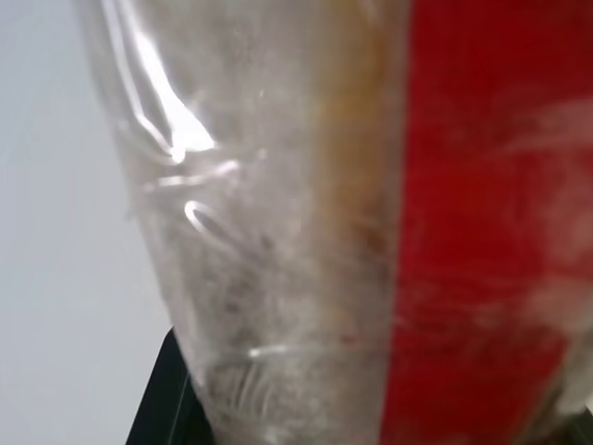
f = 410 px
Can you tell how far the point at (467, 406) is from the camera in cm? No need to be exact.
8 centimetres.
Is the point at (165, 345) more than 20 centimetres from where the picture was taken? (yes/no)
No.
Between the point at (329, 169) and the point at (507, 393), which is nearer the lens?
The point at (507, 393).
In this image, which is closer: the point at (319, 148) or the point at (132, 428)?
The point at (132, 428).
